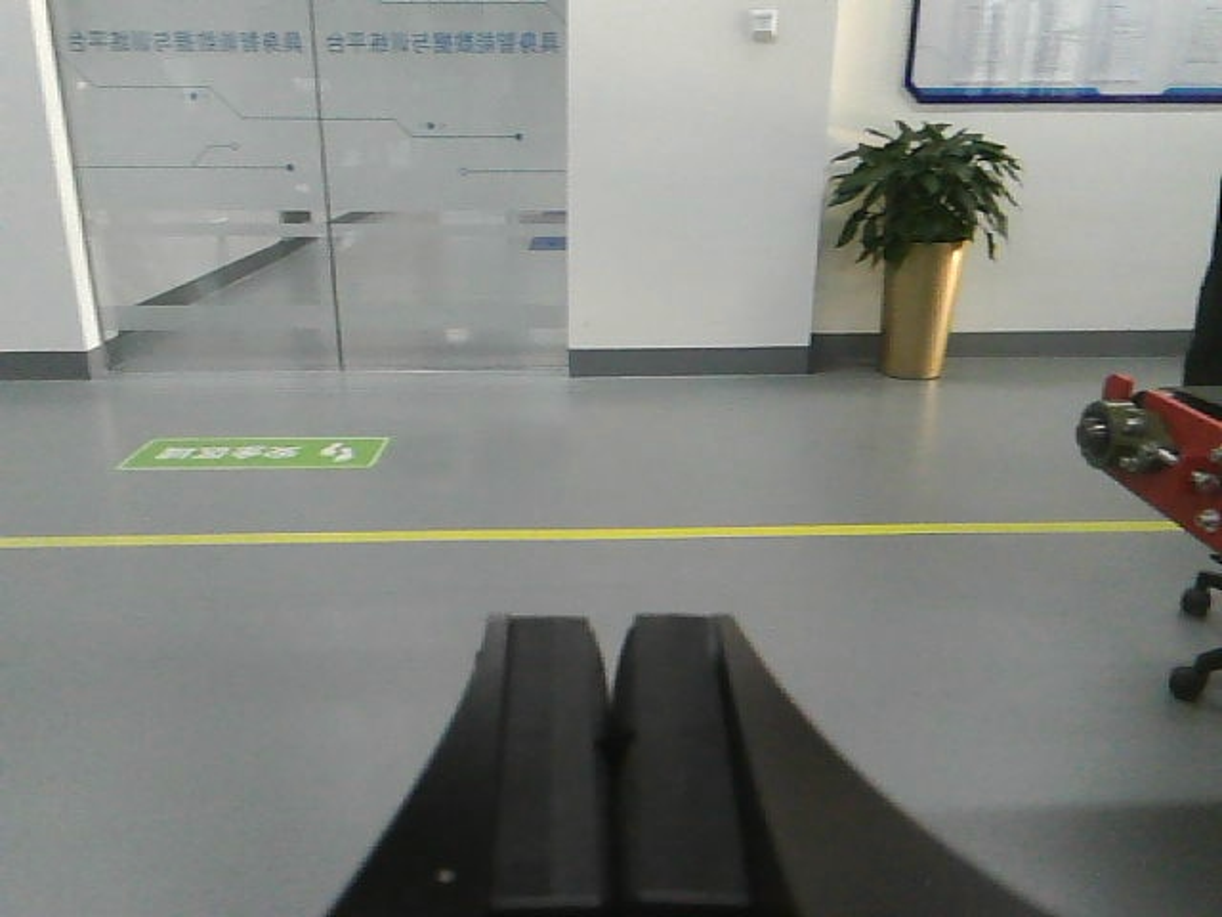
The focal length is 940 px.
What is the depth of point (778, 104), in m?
3.322
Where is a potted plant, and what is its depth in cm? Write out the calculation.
Location: (927, 190)
Opposite edges: (891, 376), (933, 125)
Size in pixels = √((933 - 891)² + (376 - 125)²) = 254 px
Real size ≈ 90.2 cm
Distance from the camera = focal length · real size / size in pixels = 940 · 90.2 / 254 = 333.8 cm
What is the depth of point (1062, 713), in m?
1.635
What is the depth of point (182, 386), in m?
3.463
